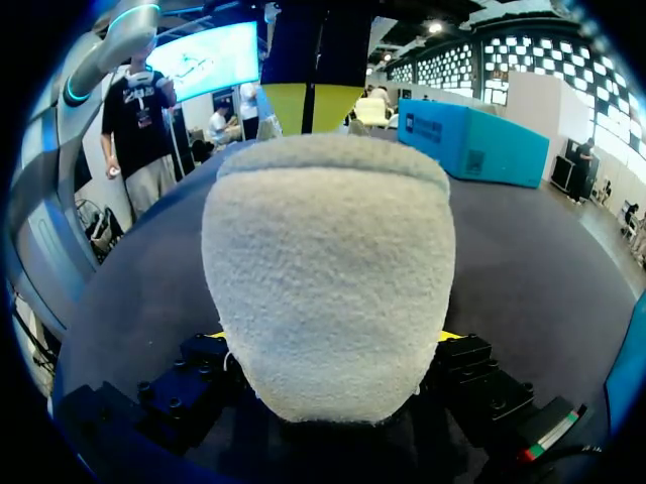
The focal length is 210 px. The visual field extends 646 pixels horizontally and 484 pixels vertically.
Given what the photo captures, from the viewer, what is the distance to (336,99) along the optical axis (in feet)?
0.230

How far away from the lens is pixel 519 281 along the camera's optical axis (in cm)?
14.9

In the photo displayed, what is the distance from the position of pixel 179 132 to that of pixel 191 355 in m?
3.281

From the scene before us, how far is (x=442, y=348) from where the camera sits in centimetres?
6.8

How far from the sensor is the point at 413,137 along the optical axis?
1.601 ft

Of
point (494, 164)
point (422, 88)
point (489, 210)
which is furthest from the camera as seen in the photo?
point (422, 88)

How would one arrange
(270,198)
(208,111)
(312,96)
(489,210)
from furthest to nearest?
(208,111), (489,210), (312,96), (270,198)

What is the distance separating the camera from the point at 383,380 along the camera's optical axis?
0.174ft

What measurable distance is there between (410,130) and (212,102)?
445.2cm

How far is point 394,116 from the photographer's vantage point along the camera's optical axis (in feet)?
5.726

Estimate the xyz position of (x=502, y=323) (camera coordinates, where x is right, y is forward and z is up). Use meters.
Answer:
(0.128, 0.121, -0.059)

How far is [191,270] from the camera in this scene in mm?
179

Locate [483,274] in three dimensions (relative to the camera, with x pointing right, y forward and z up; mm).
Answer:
(135, 161, -25)

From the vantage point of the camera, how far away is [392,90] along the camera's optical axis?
433.7 centimetres

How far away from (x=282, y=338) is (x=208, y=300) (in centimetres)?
14.1

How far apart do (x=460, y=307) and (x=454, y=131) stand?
331 millimetres

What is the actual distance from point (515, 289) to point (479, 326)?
65mm

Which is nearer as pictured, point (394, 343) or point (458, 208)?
point (394, 343)

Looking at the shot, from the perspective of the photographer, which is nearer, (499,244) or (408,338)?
(408,338)

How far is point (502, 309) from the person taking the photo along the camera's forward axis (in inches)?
5.15

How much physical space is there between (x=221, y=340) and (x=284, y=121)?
0.095 m

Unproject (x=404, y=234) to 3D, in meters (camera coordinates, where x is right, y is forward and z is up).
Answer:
(0.014, 0.044, 0.003)

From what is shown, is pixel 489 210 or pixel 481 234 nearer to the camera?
pixel 481 234
